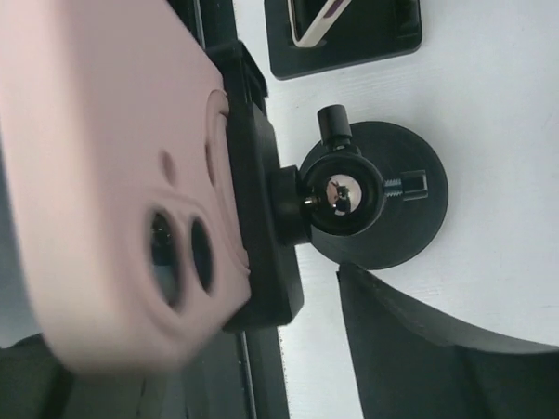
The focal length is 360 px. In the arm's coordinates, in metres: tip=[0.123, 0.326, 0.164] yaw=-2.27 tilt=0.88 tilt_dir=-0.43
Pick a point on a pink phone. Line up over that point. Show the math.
Pink phone: pixel (111, 115)
Going straight down, the gripper lands at: (318, 241)
Error right in the picture ≈ 0.010 m (measured parallel to the ground, though from here the point appears left of the landing spot)
Error up in the picture ≈ 0.038 m
Picture right, in the arm's axes = (cos(yaw), sin(yaw)) = (cos(-2.27), sin(-2.27)) = (-0.644, -0.765)
Picture up, in the arm's axes = (-sin(yaw), cos(yaw)) = (0.765, -0.644)
Move = error right × picture right + error up × picture up = 0.010 × (-0.644, -0.765) + 0.038 × (0.765, -0.644) = (0.023, -0.032) m
New position = tip + move = (0.123, 0.326) + (0.023, -0.032) = (0.146, 0.294) m
Length of the move = √(0.023² + (-0.032)²) = 0.039 m
Lined up already (within 0.02 m)? 0.039 ≥ 0.02, so no
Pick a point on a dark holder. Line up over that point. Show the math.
Dark holder: pixel (374, 30)
Going straight down, the gripper lands at: (318, 241)
Error right in the picture ≈ 0.041 m
Error up in the picture ≈ 0.158 m
Picture right, in the arm's axes = (cos(yaw), sin(yaw)) = (cos(-2.27), sin(-2.27)) = (-0.644, -0.765)
Picture up, in the arm's axes = (-sin(yaw), cos(yaw)) = (0.765, -0.644)
Move = error right × picture right + error up × picture up = 0.041 × (-0.644, -0.765) + 0.158 × (0.765, -0.644) = (0.094, -0.133) m
New position = tip + move = (0.123, 0.326) + (0.094, -0.133) = (0.217, 0.193) m
Length of the move = √(0.094² + (-0.133)²) = 0.163 m
Lined up already (within 0.02 m)? 0.163 ≥ 0.02, so no
